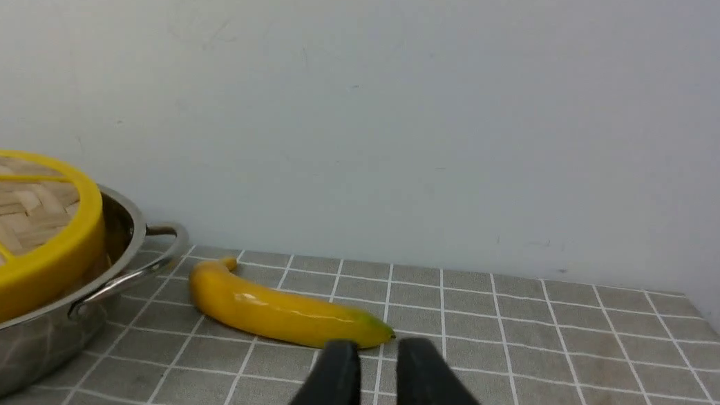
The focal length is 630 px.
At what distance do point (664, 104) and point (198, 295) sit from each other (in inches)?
16.54

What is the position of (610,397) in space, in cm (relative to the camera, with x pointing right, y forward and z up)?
(17.8, 44.4, -13.9)

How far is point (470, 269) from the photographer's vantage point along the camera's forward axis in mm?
613

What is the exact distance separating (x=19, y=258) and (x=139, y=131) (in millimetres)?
222

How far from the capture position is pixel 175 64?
55.7 centimetres

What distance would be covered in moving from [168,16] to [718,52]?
45.8cm

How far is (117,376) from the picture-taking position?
1.393 feet

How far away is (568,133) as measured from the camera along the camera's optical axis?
0.557 meters

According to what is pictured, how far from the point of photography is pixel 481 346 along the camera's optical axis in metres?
0.491

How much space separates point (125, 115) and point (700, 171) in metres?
0.518

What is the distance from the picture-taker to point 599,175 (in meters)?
0.569

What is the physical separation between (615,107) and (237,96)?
330 millimetres

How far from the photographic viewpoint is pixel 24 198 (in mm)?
437

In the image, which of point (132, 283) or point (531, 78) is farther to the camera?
point (531, 78)

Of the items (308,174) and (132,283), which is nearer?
(132,283)

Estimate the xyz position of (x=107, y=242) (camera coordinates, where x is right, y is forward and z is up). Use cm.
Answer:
(-20.1, 49.9, -3.2)

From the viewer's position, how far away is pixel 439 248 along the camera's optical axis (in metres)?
0.607

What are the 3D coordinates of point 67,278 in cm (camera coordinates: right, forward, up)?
(-18.8, 40.2, -4.9)

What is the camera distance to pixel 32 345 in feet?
1.205

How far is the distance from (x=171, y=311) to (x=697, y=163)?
468mm
